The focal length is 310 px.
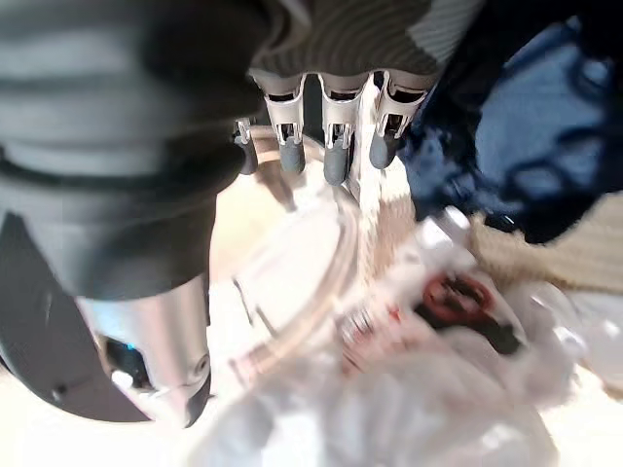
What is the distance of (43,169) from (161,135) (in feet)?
0.063

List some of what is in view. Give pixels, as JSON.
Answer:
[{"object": "blue garment", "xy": [526, 126]}]

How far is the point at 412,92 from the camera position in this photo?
0.104m

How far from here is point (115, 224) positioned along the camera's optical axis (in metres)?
0.052

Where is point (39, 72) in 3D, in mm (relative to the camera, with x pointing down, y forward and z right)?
(-23, 39, -33)

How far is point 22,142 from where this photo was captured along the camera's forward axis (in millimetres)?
44

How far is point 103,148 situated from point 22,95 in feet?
0.036

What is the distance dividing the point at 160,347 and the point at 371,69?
8.6cm

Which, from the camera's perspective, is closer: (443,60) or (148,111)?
(148,111)

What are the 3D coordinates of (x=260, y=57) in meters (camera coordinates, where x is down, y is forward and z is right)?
(-0.040, 0.065, -0.008)

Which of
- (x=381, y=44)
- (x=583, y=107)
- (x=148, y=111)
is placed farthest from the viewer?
(x=583, y=107)

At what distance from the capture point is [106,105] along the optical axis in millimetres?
42

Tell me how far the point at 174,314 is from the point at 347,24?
0.070 metres

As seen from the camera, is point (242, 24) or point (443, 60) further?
point (443, 60)

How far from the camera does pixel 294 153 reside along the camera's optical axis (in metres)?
0.160

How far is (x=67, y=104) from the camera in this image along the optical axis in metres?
0.041

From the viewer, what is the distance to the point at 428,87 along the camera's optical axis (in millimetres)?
99

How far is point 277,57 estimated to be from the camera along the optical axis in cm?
6.7
